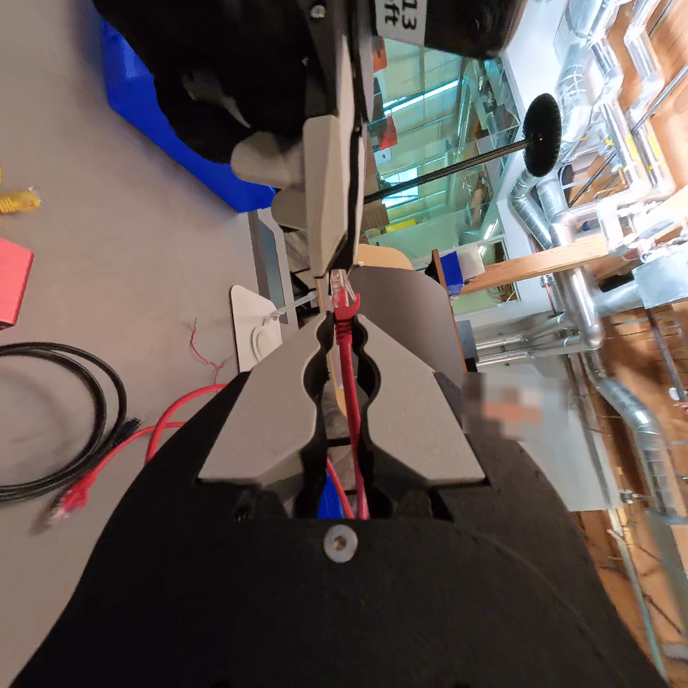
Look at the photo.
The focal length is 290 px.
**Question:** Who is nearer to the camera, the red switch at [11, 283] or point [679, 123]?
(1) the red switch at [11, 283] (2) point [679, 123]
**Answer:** (1) the red switch at [11, 283]

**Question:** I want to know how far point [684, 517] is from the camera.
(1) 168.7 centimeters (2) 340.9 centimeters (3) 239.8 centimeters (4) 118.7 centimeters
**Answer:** (3) 239.8 centimeters

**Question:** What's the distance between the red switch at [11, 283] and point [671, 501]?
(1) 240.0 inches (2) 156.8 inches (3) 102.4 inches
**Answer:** (2) 156.8 inches

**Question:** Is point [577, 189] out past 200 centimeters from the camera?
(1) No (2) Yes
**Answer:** (2) Yes

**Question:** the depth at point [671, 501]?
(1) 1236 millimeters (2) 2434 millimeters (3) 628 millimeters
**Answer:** (2) 2434 millimeters

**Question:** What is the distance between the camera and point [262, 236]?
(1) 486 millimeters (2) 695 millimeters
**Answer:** (2) 695 millimeters

